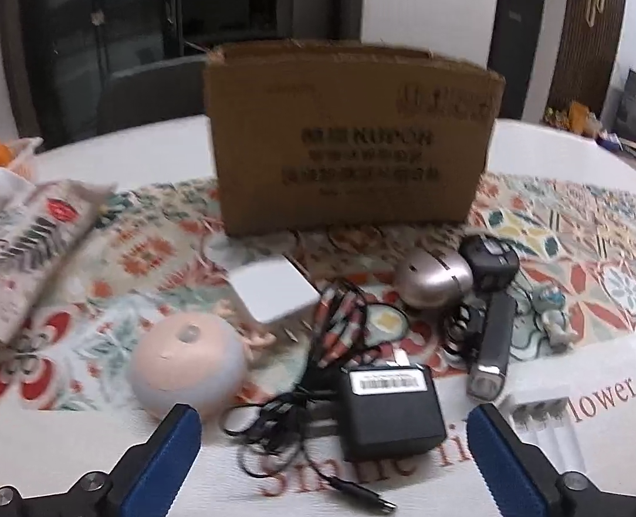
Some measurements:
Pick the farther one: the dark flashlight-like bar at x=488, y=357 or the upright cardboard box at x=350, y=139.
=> upright cardboard box
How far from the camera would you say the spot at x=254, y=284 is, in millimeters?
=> 229
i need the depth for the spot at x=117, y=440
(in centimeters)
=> 16.1
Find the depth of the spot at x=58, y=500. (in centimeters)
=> 5.2
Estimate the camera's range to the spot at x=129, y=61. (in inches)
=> 48.8
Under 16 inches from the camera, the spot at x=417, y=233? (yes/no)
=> yes
